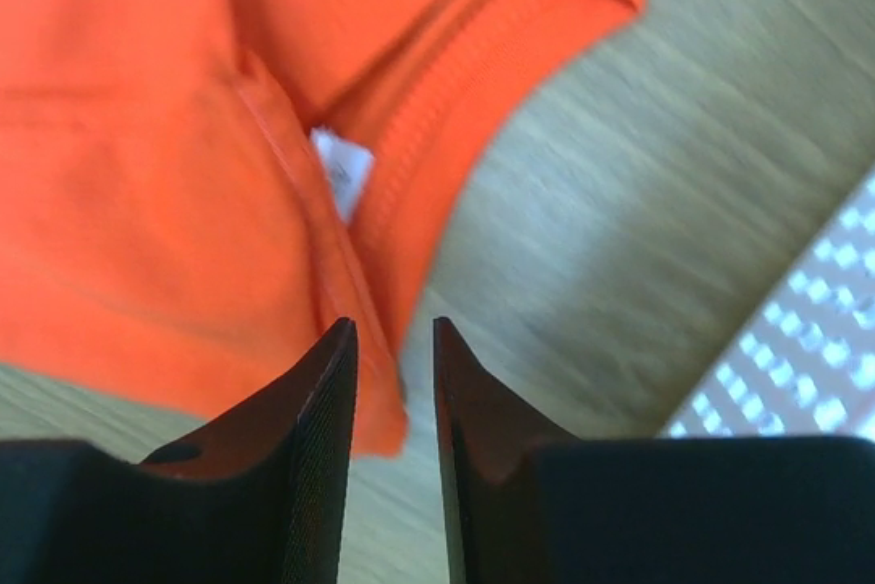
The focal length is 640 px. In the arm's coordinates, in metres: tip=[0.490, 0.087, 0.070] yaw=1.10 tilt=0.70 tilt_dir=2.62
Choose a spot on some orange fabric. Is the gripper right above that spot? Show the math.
Orange fabric: pixel (130, 34)
Going straight down, the gripper lands at: (393, 289)
Offset right in the picture ≈ -0.058 m
Offset up in the picture ≈ 0.069 m
Picture right, in the arm's axes = (cos(yaw), sin(yaw)) = (cos(1.10), sin(1.10)) = (0.454, 0.891)
Picture up, in the arm's axes = (-sin(yaw), cos(yaw)) = (-0.891, 0.454)
Move = offset right × picture right + offset up × picture up = -0.058 × (0.454, 0.891) + 0.069 × (-0.891, 0.454) = (-0.088, -0.020) m
Goal = tip + move = (0.490, 0.087) + (-0.088, -0.020) = (0.402, 0.067) m
Distance to move = √((-0.088)² + (-0.020)²) = 0.090 m
Lined up (within 0.02 m)? 0.090 ≥ 0.02, so no
